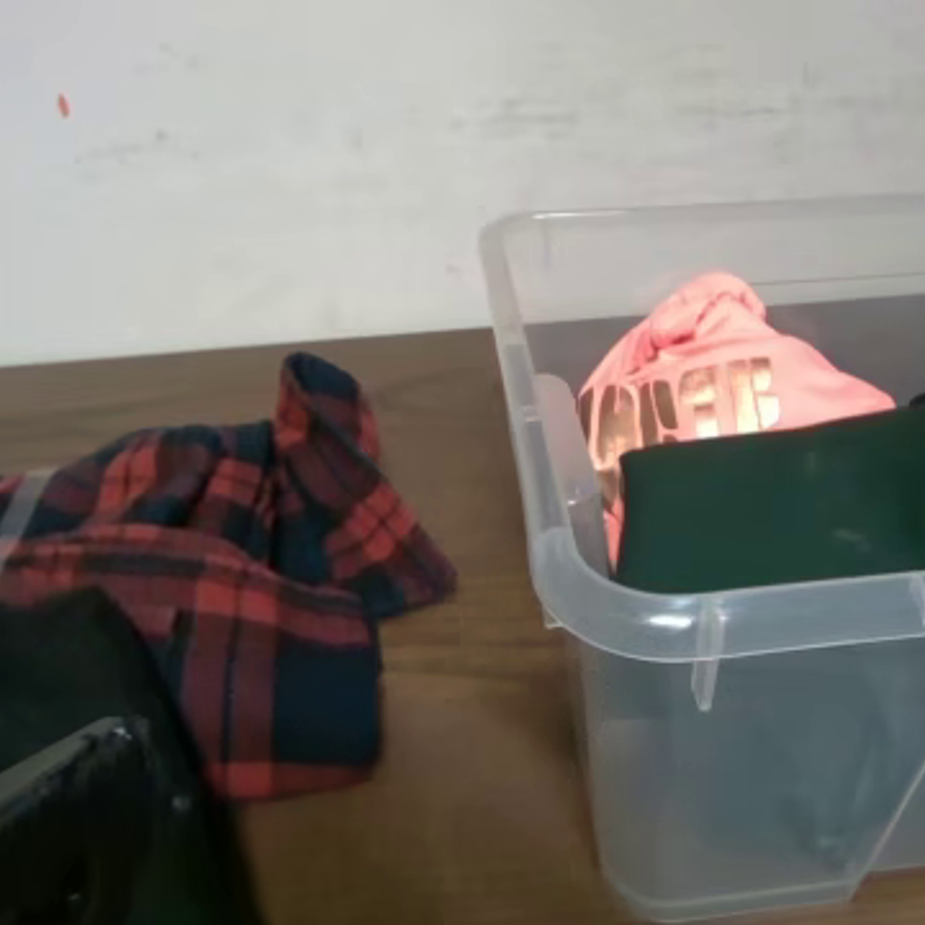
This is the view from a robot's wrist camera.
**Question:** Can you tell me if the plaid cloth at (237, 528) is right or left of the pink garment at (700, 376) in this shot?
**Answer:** Left.

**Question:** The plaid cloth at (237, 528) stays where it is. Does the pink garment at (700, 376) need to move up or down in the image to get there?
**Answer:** Down.

